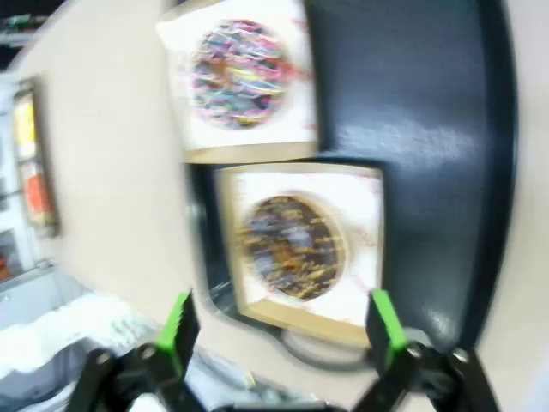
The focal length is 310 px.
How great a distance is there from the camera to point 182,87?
250 millimetres

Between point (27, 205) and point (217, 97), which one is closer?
point (217, 97)

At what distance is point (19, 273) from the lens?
9.708ft

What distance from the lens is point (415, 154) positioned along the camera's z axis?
211 millimetres

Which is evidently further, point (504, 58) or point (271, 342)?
point (271, 342)

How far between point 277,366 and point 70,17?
2.110 ft

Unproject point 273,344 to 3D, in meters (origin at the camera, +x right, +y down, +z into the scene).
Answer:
(-0.006, 0.152, 0.340)

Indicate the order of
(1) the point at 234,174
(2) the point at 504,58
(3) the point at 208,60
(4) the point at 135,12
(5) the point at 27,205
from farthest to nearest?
(5) the point at 27,205 → (4) the point at 135,12 → (1) the point at 234,174 → (3) the point at 208,60 → (2) the point at 504,58

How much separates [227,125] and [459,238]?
0.201 meters

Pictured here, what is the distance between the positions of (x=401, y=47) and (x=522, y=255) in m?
0.183

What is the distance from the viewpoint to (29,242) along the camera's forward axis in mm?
3112

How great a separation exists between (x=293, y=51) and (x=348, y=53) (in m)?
0.043

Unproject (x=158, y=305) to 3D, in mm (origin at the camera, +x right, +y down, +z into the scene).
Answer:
(-190, 146, 452)

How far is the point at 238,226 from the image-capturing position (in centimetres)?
27.8

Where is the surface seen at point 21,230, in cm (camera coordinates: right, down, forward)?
(-328.0, 21.9, 301.2)

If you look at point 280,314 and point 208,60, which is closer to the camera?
point 208,60

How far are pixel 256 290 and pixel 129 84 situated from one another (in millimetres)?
294

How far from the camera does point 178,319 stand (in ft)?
0.373

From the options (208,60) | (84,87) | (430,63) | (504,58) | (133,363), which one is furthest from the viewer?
(84,87)

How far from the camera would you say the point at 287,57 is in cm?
20.7

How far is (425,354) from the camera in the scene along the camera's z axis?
92 millimetres

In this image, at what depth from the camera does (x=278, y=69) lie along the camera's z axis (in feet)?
0.689

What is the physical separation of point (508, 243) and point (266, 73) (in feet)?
0.733
